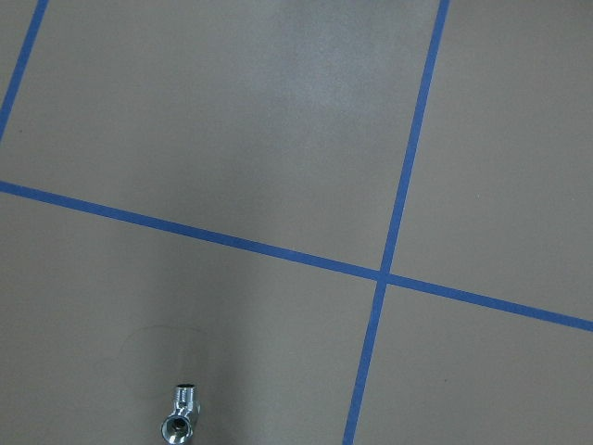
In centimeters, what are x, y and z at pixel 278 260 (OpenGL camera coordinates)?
(-1.8, -3.8, -42.1)

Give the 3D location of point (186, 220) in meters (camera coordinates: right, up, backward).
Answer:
(-0.108, 0.001, -0.419)

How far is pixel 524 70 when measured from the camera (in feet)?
1.50

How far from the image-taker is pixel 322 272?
1.386 ft

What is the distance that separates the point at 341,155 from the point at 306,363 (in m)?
0.21

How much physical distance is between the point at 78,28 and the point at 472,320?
0.49 m

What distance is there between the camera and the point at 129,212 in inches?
16.37

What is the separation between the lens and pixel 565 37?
46.3cm

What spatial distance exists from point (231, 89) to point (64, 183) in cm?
18.7

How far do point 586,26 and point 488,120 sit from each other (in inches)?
6.28

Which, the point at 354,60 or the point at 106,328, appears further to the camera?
the point at 354,60

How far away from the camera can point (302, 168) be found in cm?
43.1

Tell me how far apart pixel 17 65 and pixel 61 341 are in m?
0.28

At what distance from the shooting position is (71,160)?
1.368 ft

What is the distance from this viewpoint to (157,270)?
0.41m

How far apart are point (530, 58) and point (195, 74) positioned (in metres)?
0.35

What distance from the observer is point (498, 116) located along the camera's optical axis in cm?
44.9

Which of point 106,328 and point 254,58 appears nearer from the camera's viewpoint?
point 106,328

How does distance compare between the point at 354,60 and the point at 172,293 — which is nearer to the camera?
the point at 172,293

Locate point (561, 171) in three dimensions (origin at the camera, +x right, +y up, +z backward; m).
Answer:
(0.278, 0.052, -0.448)

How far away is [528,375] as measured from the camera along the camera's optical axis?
426 mm
